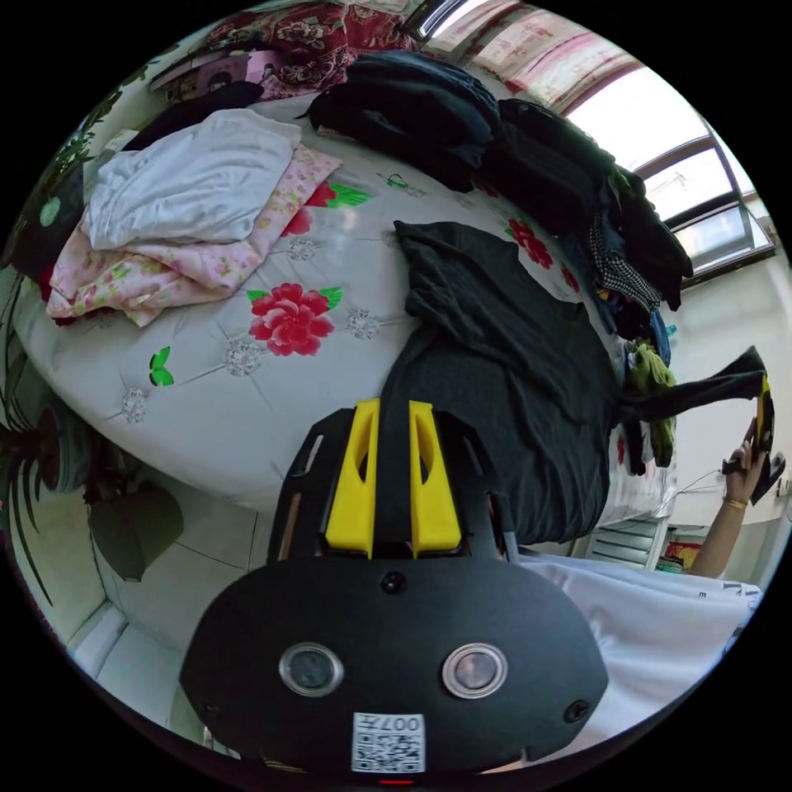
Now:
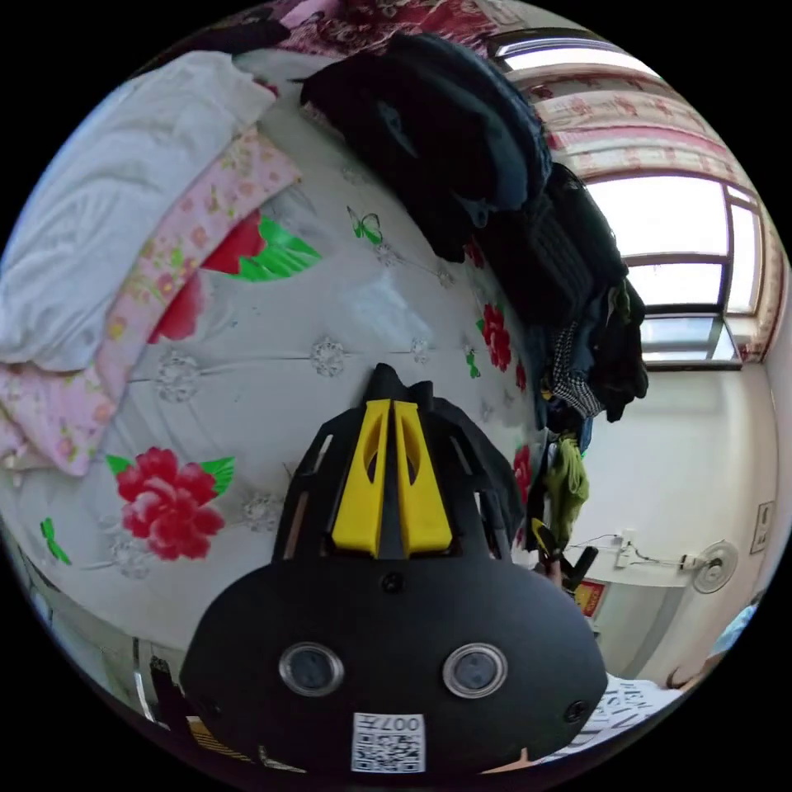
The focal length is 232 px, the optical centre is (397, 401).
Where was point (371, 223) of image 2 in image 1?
[396, 178]
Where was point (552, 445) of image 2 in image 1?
[631, 354]
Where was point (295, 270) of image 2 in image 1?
[359, 202]
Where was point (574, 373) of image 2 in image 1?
[611, 254]
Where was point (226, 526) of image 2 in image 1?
[334, 331]
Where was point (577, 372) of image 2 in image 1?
[613, 252]
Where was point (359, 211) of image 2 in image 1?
[385, 174]
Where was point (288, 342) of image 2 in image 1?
[366, 233]
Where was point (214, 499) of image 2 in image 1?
[326, 312]
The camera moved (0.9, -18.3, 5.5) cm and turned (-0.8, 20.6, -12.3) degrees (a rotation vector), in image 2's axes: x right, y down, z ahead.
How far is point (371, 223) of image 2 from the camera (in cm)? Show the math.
In image 1: (396, 178)
Lens distortion: too large to triangulate
Depth ≈ 22.2 cm
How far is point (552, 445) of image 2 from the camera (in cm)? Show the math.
In image 1: (631, 354)
Lens distortion: too large to triangulate
Depth ≈ 73.6 cm
